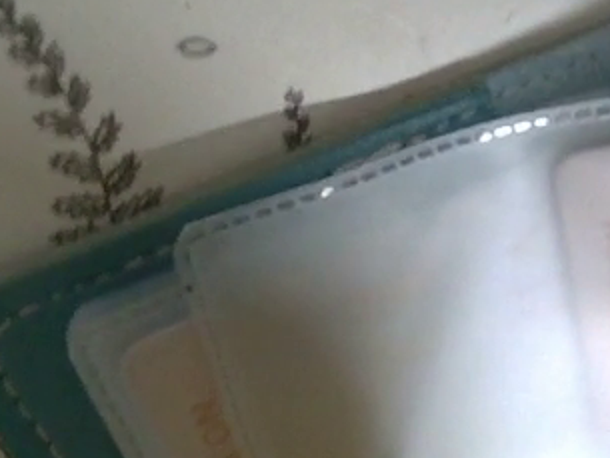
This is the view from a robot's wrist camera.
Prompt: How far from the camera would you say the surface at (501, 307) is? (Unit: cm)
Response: Close to 8.5 centimeters.

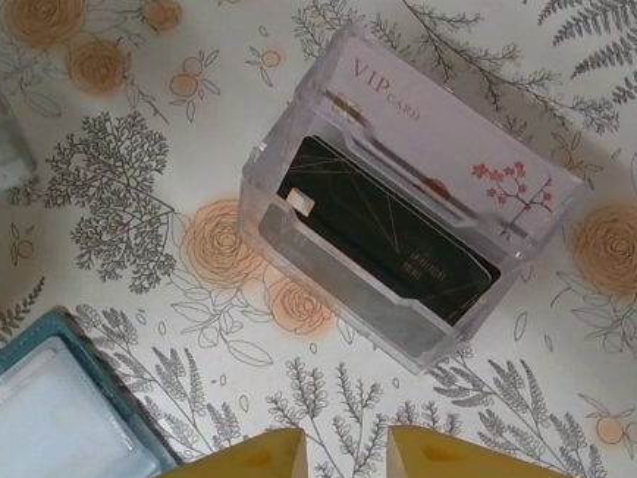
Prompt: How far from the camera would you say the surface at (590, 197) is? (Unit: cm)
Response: Close to 25.1 centimeters.

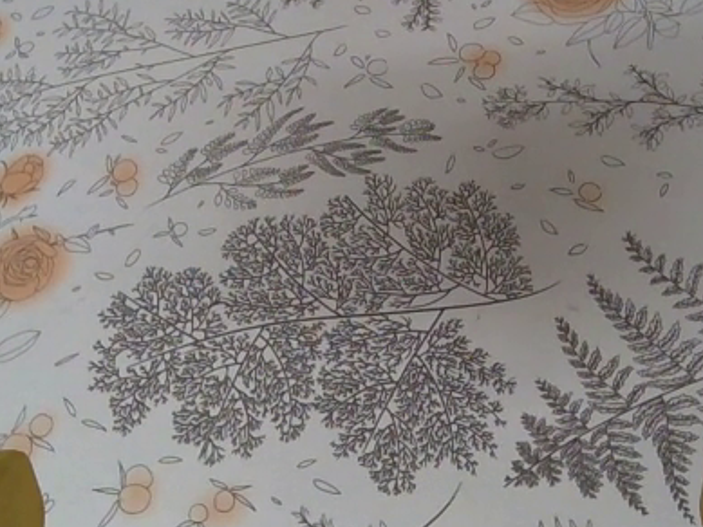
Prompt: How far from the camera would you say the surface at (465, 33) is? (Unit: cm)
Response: Close to 27.1 centimeters.

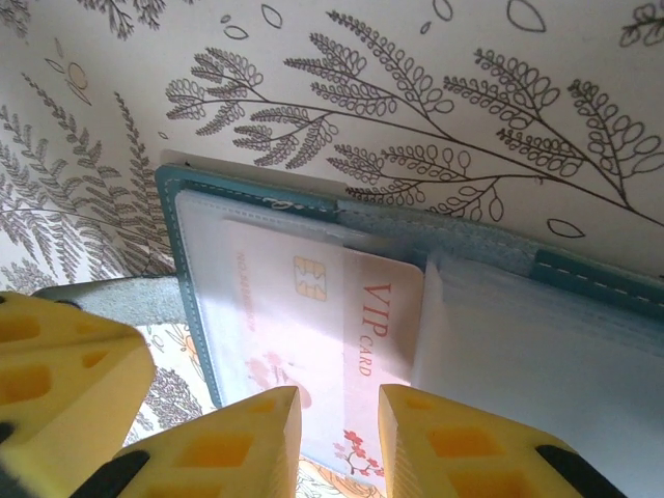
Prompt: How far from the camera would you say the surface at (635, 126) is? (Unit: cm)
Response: Close to 6.2 centimeters.

